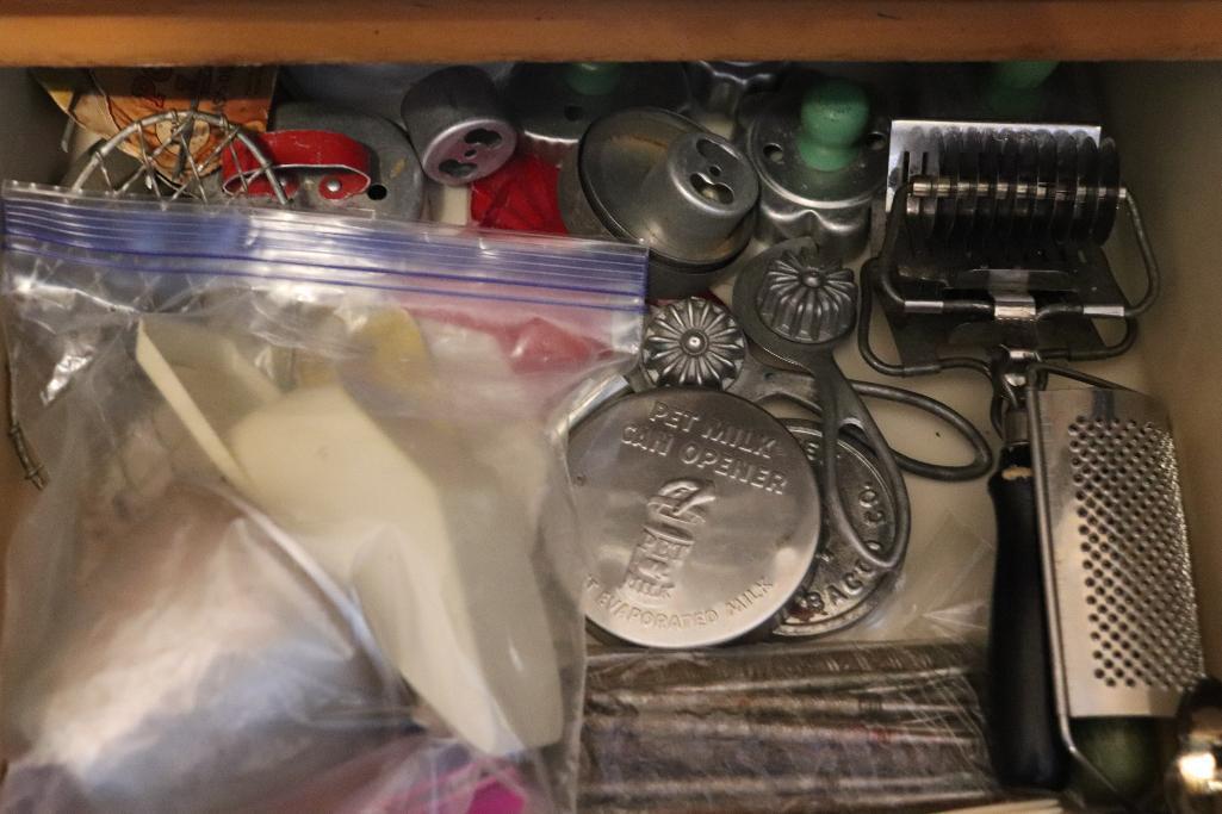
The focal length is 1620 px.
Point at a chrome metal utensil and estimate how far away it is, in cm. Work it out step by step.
Position in the image: (1005, 327)
Endpoints: (994, 126), (1038, 785)
Apparent size = sqrt((1038 - 994)**2 + (785 - 126)**2) = 660 px
Real size ~ 20.2 cm
Depth = focal length * real size / apparent size = 1620 * 20.2 / 660 = 49.6 cm
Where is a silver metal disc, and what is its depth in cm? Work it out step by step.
Position in the image: (690, 517)
Endpoints: (669, 390), (713, 641)
Apparent size = sqrt((713 - 669)**2 + (641 - 390)**2) = 255 px
Real size ~ 7.7 cm
Depth = focal length * real size / apparent size = 1620 * 7.7 / 255 = 48.9 cm
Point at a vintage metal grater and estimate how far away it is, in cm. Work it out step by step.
Position in the image: (1112, 557)
Endpoints: (1093, 387), (1130, 714)
Apparent size = sqrt((1130 - 1093)**2 + (714 - 387)**2) = 329 px
Real size ~ 9.2 cm
Depth = focal length * real size / apparent size = 1620 * 9.2 / 329 = 45.3 cm
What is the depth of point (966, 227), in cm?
49.9
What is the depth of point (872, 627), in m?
0.492
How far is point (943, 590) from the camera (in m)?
0.494
